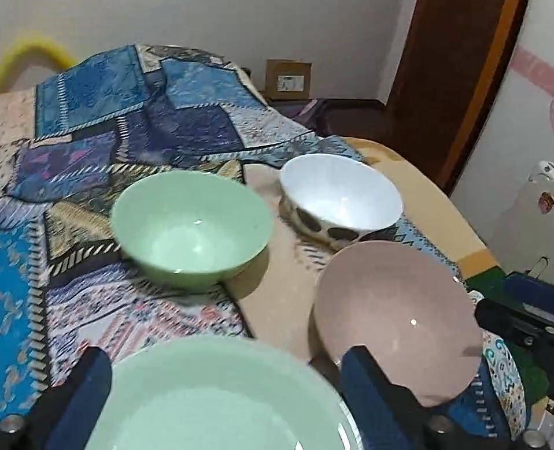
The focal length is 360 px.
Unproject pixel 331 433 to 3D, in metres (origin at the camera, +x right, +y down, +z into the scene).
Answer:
(0.041, 0.138, 0.207)

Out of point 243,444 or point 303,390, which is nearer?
point 243,444

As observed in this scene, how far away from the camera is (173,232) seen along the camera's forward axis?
1.169 ft

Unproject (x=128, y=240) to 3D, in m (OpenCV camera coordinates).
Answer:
(-0.131, 0.012, 0.296)

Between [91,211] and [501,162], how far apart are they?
134.8 centimetres

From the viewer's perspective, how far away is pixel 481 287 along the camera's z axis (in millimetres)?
364

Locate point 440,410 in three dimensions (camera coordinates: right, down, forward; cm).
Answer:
(14.8, 15.5, 25.6)

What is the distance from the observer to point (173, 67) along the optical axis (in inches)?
28.01

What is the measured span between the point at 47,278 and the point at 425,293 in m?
0.37

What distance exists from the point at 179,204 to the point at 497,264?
1.303ft

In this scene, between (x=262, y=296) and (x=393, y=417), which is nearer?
(x=393, y=417)

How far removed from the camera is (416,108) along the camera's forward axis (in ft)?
6.96

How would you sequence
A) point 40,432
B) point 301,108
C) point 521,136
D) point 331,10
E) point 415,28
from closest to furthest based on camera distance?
point 40,432
point 521,136
point 301,108
point 331,10
point 415,28

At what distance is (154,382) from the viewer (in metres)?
0.22

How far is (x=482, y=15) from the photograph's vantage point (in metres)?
1.49

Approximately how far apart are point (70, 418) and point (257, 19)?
1.86 metres

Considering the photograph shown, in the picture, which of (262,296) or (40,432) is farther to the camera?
(262,296)

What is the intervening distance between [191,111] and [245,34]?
124.3 centimetres

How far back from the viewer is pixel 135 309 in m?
0.27

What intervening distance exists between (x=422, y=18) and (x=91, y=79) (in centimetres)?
205.6

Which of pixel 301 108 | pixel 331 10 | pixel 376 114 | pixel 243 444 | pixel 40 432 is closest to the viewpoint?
pixel 40 432

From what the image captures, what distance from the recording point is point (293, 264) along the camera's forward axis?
1.143 feet

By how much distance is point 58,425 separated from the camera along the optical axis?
0.06 meters
